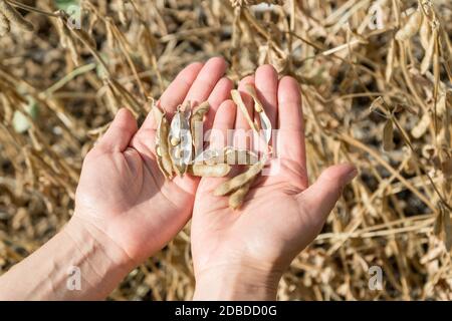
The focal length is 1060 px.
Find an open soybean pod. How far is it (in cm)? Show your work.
Pixel: (162, 142)
Edge pixels: (156, 105), (167, 178)
Apparent size = √((167 - 156)² + (178 - 105)²) = 74 px
Real size ≈ 5.4 cm
Depth = focal length × real size / apparent size = 1060 × 5.4 / 74 = 77.4 cm
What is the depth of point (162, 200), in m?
0.776
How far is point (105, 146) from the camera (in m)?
0.784
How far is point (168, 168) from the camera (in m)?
0.779
